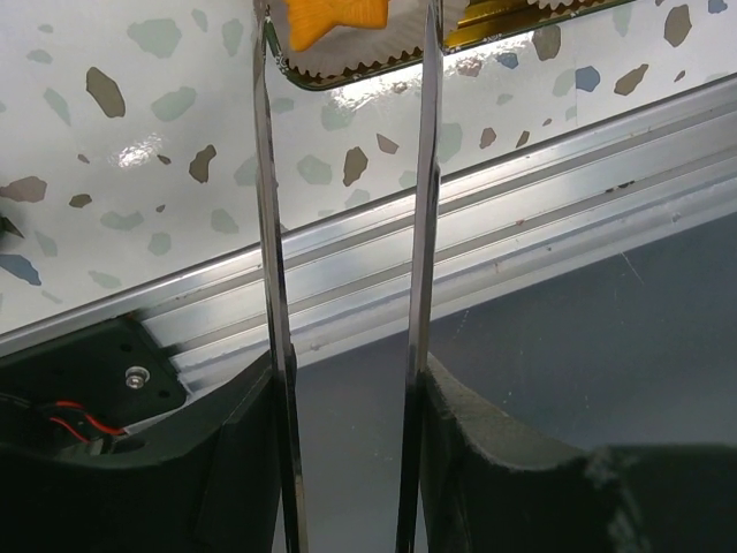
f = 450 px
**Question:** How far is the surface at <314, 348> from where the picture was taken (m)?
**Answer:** about 0.283 meters

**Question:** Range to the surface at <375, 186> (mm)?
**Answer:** about 238 millimeters

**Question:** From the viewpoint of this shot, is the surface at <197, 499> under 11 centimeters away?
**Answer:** yes

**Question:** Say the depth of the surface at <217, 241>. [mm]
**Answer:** about 237 millimeters

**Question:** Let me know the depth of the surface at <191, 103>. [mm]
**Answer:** about 200 millimeters

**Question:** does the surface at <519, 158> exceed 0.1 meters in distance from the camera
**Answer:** yes

